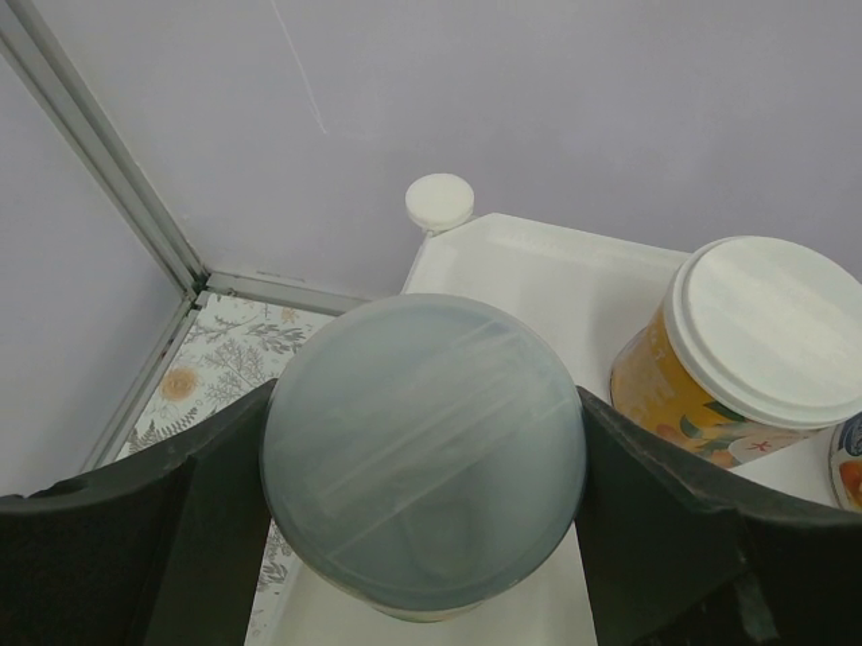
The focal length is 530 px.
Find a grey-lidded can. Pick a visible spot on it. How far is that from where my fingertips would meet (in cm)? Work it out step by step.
Where the fingertips would meet: at (420, 396), depth: about 14.9 cm
Grey-lidded can: at (424, 451), depth: about 10.7 cm
Forward = object depth - fingertip depth = 10.7 - 14.9 = -4.2 cm
Right of the fingertips: about 0.2 cm
Down from the fingertips: about 0.6 cm
Straight-line distance = sqrt(forward^2 + right^2 + down^2) = sqrt((-4.2)^2 + 0.2^2 + 0.6^2) = 4.2 cm
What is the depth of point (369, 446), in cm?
10.7
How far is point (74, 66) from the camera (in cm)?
43.7
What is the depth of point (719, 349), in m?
0.155
